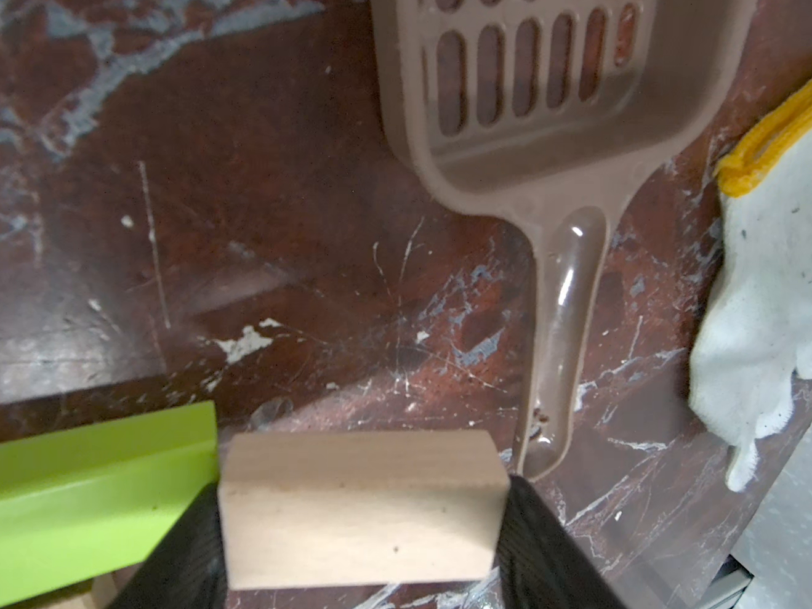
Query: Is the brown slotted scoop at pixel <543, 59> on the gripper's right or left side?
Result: right
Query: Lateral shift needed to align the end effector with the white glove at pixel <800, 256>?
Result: Roughly 18 cm right for the white glove at pixel <800, 256>.
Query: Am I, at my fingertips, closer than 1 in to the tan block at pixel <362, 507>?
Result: Yes
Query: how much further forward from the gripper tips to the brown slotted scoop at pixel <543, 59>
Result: Around 5 cm to go.
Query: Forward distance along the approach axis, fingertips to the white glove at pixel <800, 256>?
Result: Roughly 9 cm.
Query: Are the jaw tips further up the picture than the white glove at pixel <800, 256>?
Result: No.
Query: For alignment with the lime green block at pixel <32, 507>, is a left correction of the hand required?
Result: Yes
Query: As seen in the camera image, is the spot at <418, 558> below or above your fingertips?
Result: The spot at <418, 558> appears below the fingertips in the camera image.
